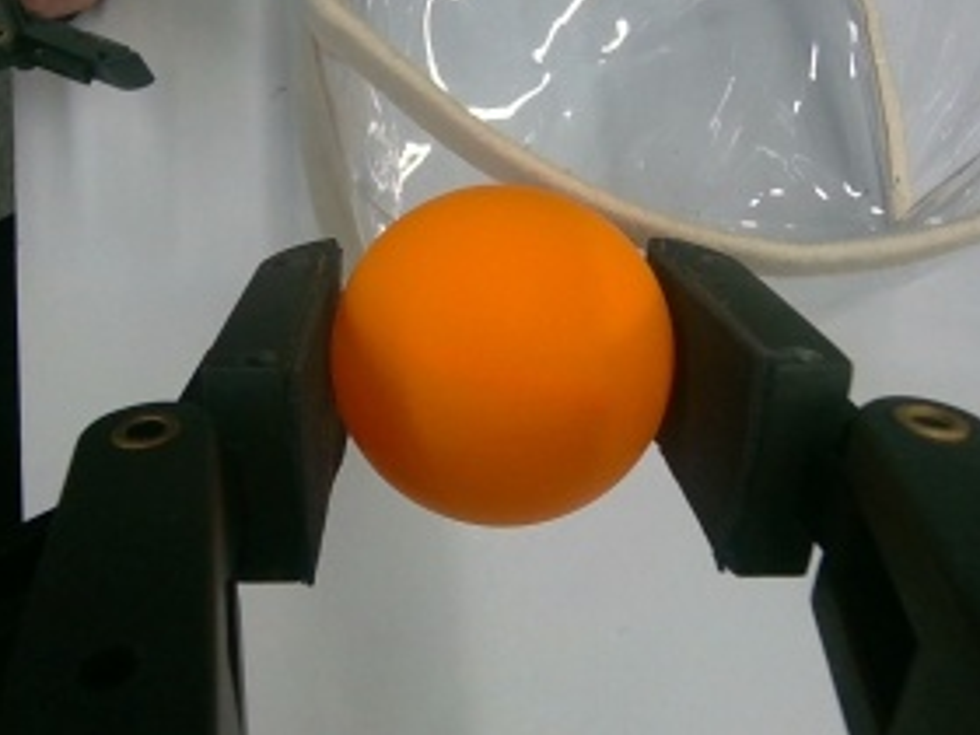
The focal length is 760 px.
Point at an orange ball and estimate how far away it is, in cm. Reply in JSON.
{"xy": [498, 327], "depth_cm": 8.9}
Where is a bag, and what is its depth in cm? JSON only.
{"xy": [831, 82], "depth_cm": 32.6}
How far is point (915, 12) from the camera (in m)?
0.33
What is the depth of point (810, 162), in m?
0.32
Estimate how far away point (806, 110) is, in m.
0.33
